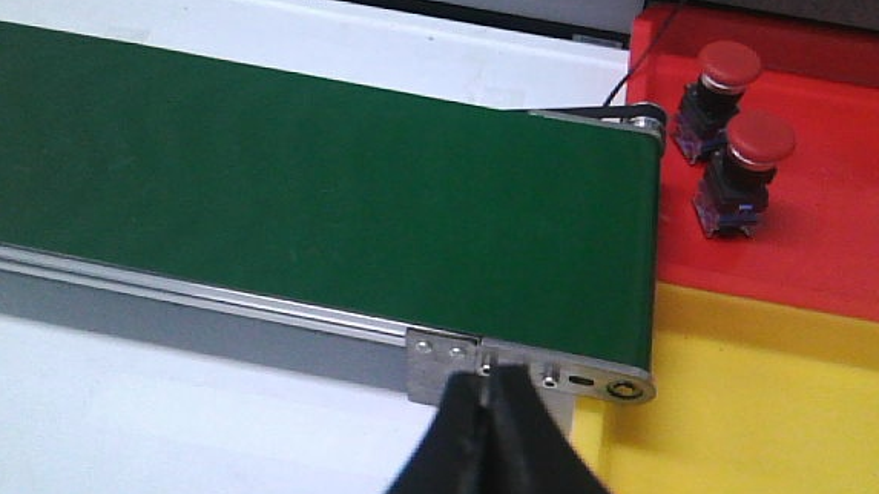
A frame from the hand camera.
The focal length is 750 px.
| the red button at (729, 63) depth along approach from the jaw tips | 36.5 cm. |
| TCP correction for the red button at (729, 63) | Right 14.4 cm, up 0.1 cm. |
| the red tray at (865, 233) L/R of the fingertips | Right. |
| fingertips to the red tray at (865, 233) along approach axis | 35.0 cm. |
